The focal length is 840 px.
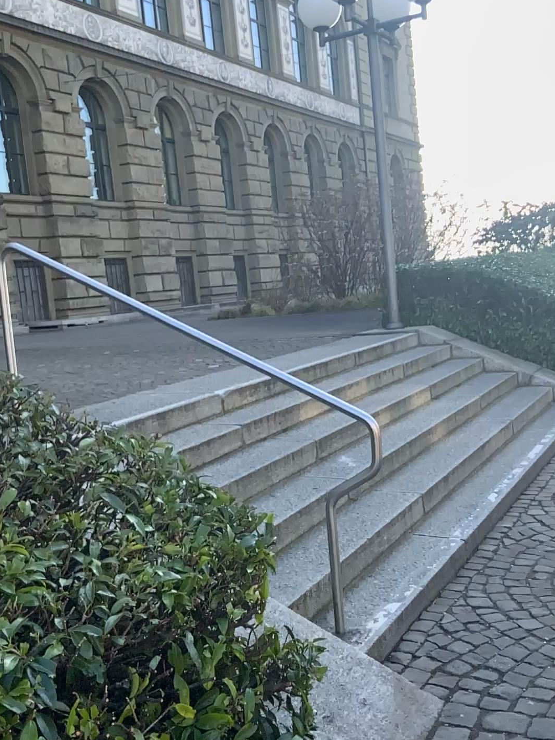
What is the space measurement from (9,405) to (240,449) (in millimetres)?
2212

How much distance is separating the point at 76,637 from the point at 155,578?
0.97 feet

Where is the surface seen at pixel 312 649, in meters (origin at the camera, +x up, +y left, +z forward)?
(-0.84, -0.10, 2.54)

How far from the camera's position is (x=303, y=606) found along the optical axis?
3.44m

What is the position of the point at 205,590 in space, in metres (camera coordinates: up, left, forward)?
(-0.58, 0.19, 2.23)

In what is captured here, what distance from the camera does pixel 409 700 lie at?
3.03 metres

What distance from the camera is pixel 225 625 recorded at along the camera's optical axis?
2.23 m

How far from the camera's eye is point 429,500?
4945mm

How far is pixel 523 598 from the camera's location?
150 inches

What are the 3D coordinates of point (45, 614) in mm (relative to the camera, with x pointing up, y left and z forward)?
(-533, 508, 1849)

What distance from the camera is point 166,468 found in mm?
2601

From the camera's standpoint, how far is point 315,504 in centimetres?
431

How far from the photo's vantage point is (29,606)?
1832mm

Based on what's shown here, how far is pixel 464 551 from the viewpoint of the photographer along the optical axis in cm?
437
